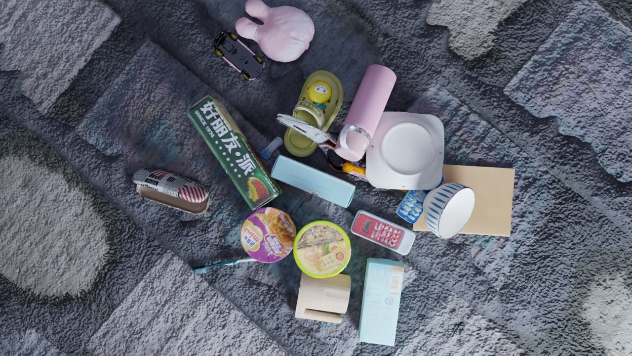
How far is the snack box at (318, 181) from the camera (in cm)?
94.9
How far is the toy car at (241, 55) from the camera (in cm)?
96.9
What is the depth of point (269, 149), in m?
0.97
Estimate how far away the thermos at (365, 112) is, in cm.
91.0
